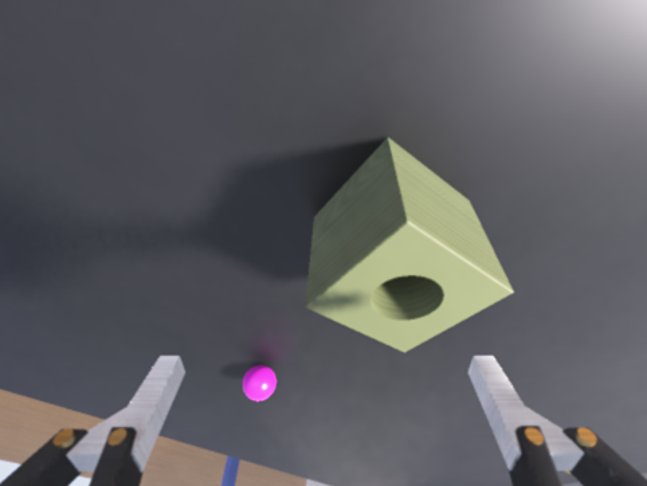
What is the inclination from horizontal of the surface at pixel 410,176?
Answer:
About 90 degrees.
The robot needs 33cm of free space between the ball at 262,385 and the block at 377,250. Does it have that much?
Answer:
No.
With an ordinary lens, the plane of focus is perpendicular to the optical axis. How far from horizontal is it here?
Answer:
About 43 degrees.
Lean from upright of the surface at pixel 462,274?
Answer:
About 90 degrees.
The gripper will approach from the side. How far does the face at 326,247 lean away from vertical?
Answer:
About 0 degrees.
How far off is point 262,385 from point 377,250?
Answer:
About 26cm.
